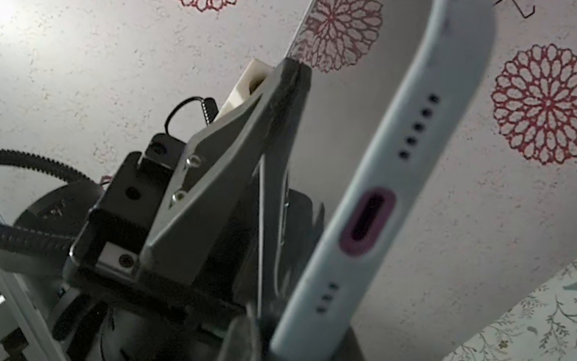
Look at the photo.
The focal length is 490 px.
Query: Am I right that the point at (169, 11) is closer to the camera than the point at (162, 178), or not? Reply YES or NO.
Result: NO.
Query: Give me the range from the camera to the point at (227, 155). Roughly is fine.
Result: 6 inches.
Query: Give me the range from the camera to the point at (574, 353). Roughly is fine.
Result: 22 inches.
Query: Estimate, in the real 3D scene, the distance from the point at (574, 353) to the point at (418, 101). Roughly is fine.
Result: 24 inches.
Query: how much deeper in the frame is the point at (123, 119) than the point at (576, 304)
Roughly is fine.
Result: 5 inches.
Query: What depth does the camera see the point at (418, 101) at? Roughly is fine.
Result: 3 inches.
